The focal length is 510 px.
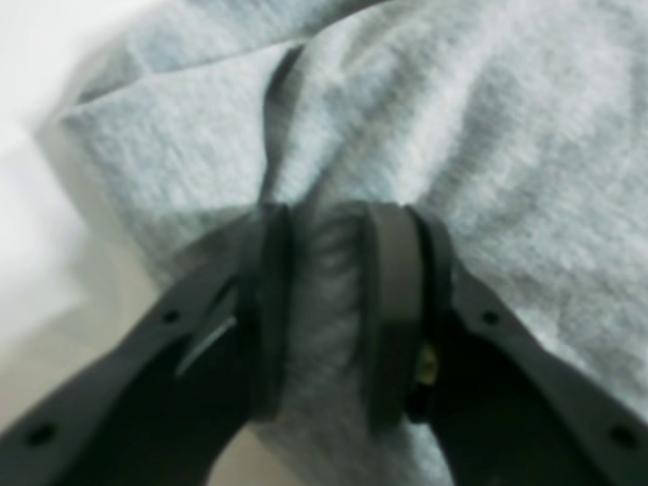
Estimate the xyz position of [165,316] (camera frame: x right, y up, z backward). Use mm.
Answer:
(-25, -12, -82)

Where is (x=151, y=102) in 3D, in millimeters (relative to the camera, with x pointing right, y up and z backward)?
(-36, 29, -109)

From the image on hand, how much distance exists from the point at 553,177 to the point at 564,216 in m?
0.010

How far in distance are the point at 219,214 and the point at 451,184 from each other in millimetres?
54

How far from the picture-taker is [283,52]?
122 millimetres

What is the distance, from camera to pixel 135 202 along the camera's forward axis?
108mm

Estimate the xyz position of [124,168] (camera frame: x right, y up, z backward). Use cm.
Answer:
(-4.1, 1.5, -10.7)

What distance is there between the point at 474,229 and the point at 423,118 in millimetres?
28

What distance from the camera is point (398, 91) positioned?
0.383 ft

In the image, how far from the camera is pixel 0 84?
122 millimetres

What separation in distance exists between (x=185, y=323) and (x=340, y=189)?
1.87 inches

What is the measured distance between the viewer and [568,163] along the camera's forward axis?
12.4cm

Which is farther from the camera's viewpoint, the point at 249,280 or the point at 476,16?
the point at 476,16

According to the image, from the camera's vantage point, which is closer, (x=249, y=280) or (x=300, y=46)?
(x=249, y=280)

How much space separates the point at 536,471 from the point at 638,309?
0.070 meters

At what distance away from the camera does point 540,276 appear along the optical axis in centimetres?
11.5

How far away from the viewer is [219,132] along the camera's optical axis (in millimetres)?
112

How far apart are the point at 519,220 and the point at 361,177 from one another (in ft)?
0.130

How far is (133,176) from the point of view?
107 millimetres

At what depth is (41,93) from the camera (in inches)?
4.89
